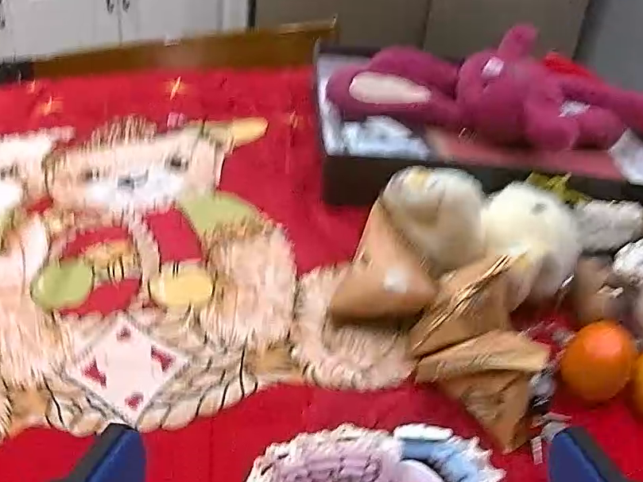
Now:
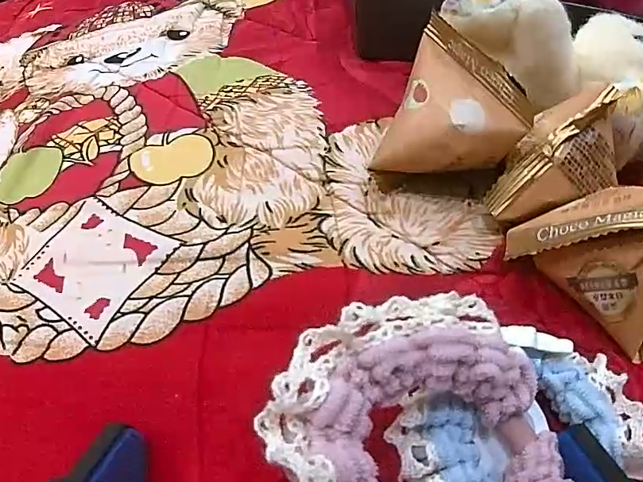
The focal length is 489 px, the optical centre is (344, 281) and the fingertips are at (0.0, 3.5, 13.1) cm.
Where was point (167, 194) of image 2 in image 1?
[180, 317]
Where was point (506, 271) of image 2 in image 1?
[416, 388]
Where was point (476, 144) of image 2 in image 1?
[400, 302]
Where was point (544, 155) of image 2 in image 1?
[448, 309]
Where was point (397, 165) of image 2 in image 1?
[346, 311]
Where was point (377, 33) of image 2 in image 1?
[340, 187]
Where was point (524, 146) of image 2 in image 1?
[436, 301]
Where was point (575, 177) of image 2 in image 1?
[470, 324]
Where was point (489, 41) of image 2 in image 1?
[419, 218]
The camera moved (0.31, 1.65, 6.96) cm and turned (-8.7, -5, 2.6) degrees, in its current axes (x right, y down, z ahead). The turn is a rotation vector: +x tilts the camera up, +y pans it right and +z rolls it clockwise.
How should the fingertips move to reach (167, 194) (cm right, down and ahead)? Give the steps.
Same point in image 1: (180, 317)
Lens distortion: small
Corrected for the turn = (180, 317) rotated by (8.7, 5, -2.6) degrees = (226, 249)
Shift in x = 226 - 167 = 59 px
Pixels from centre = 226 - 344 = -118 px
Depth = (focal length * move right - pixels from centre * move ahead) / shift = (489 * 0.31 - (-118) * 6.96) / 59 = (151.59 - (-821.28)) / 59 = 972.87 / 59 = 16.5 cm
Right of the camera: about -6.4 cm
Down from the camera: about -3.1 cm
Offset = (right, down, depth) - fingertips = (-6.4, -3.1, 16.5) - (0.0, 3.5, 13.1) = (-6.4, -6.6, 3.4) cm
Between the fingers? no
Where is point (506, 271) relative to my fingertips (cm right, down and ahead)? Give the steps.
Same point in image 1: (416, 388)
Lens distortion: small
Corrected for the turn = (416, 388) rotated by (8.7, 5, -2.6) degrees = (461, 309)
Shift in x = 461 - 506 = -45 px
Pixels from centre = 461 - 344 = 117 px
Depth = (focal length * move right - pixels from centre * move ahead) / shift = (489 * 0.31 - 117 * 6.96) / (-45) = (151.59 - 814.32) / (-45) = -662.73 / (-45) = 14.7 cm
Right of the camera: about 5.1 cm
Down from the camera: about -0.3 cm
Offset = (right, down, depth) - fingertips = (5.1, -0.3, 14.7) - (0.0, 3.5, 13.1) = (5.1, -3.8, 1.6) cm
Between the fingers? no
